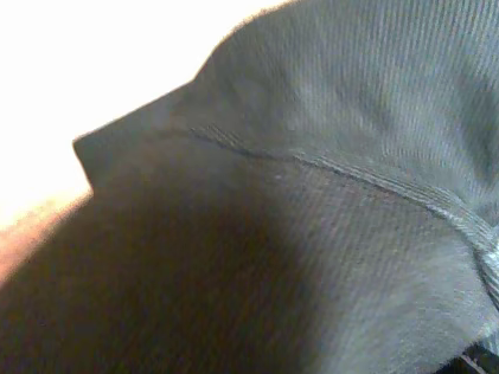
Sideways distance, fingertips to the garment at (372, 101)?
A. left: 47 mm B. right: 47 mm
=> B.
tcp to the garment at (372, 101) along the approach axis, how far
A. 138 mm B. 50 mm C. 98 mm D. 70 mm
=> D.
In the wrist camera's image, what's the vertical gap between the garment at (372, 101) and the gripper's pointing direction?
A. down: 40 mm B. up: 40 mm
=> B.
